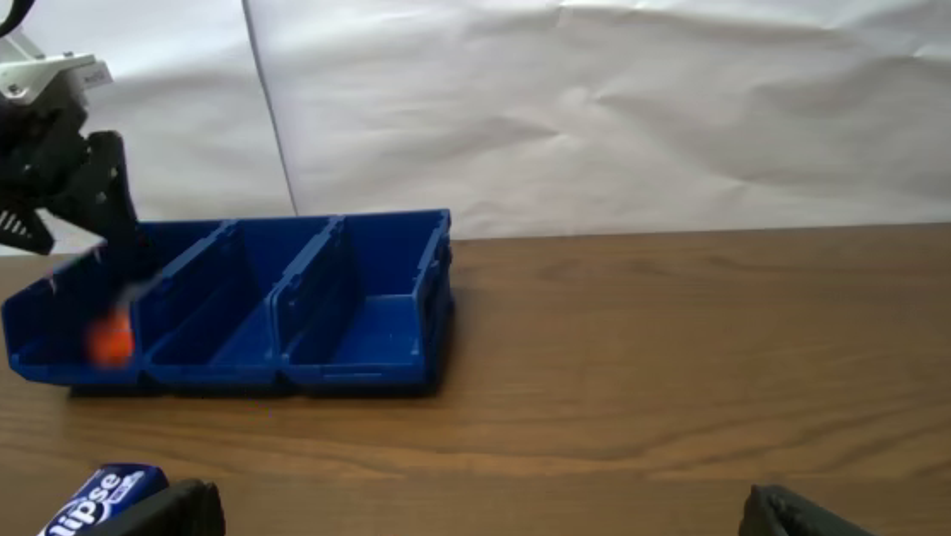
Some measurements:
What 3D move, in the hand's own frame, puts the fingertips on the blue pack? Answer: 20.6 cm left, 15.0 cm down and 12.5 cm forward from the fingertips.
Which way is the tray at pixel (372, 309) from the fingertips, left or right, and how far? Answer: 10.7 cm left, roughly.
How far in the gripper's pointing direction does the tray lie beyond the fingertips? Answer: 35.1 cm ahead.
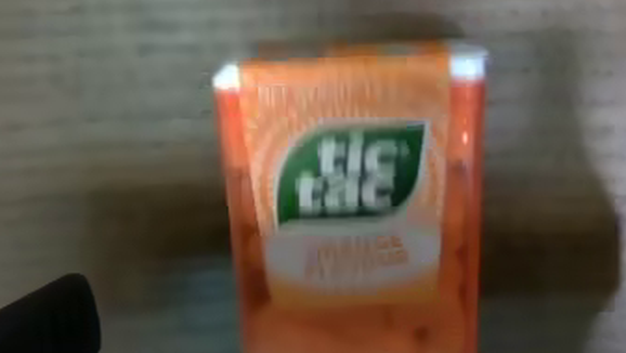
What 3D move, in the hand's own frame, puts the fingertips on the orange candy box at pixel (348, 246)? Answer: 0.2 cm left, 1.6 cm up and 0.2 cm back from the fingertips.
